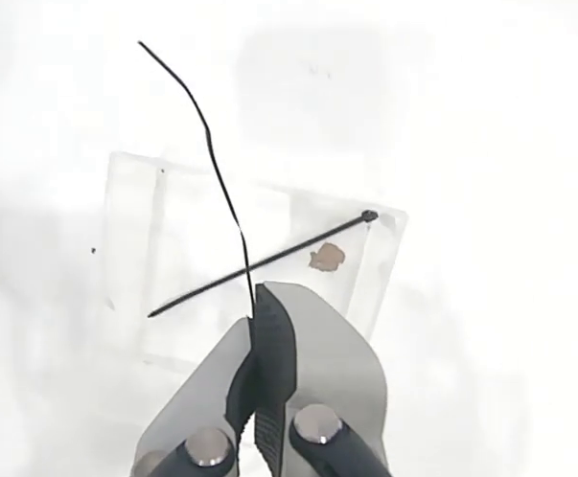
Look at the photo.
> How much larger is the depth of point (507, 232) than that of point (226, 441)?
About 4.2 inches
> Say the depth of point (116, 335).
About 7.9 inches
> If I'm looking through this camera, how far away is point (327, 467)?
About 2.8 inches
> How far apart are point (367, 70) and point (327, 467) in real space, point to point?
About 5.8 inches
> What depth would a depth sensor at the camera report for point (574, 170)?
About 7.2 inches
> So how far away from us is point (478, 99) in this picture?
About 7.1 inches
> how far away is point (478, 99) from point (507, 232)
About 2.1 inches
